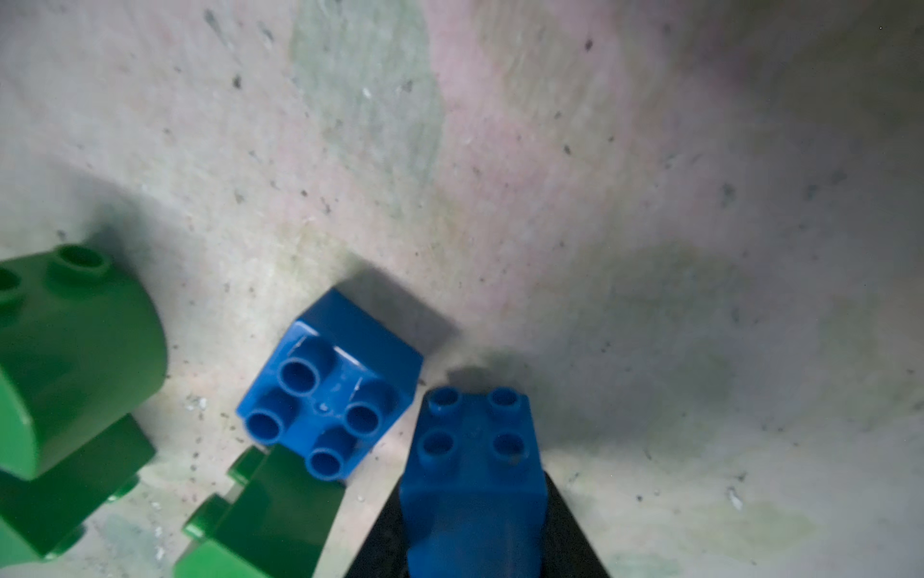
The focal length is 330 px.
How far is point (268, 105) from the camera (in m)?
0.072
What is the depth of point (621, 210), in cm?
8.0
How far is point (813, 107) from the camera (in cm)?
7.2
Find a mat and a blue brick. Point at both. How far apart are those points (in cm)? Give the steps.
Mat: at (650, 200), depth ≈ 7.9 cm
Blue brick: at (475, 465), depth ≈ 7.2 cm
Difference in the image plane ≈ 7.1 cm
Depth difference = 7.9 - 7.2 = 0.7 cm
Total distance = √(difference in the image plane² + depth difference²) = √(7.1² + 0.7²) = 7.1 cm
